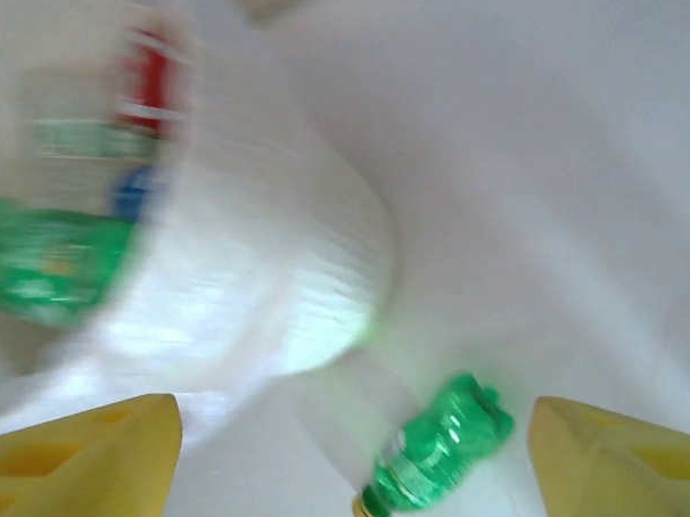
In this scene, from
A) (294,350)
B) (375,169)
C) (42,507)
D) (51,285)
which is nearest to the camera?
(42,507)

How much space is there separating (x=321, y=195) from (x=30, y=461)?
0.189m

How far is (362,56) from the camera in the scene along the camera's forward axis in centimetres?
50.0

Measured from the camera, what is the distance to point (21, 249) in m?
0.209

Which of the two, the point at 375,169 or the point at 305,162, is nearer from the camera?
the point at 305,162

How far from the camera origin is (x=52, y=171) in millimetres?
316

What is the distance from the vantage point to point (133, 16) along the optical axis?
1.004 ft

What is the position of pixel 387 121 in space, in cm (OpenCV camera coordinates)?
(4.5, -14.4, 47.0)

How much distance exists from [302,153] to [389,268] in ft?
0.739

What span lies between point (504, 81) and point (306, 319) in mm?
306

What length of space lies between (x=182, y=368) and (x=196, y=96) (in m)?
0.126

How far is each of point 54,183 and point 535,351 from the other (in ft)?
1.267

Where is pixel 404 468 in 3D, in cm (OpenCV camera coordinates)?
(4.5, 15.8, 33.5)

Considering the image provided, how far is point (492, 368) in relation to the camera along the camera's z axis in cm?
37.8

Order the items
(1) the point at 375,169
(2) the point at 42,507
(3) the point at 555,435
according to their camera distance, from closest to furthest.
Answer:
(2) the point at 42,507 < (3) the point at 555,435 < (1) the point at 375,169

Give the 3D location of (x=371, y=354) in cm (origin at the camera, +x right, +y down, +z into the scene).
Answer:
(2.6, 9.2, 42.8)

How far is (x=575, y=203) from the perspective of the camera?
14.74 inches

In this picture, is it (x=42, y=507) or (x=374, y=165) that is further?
(x=374, y=165)

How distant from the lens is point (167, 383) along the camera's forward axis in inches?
8.53

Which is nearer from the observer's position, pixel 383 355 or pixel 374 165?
pixel 383 355

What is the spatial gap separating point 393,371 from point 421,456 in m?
0.096

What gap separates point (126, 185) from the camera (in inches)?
10.46

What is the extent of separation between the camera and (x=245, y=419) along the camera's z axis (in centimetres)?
47.6
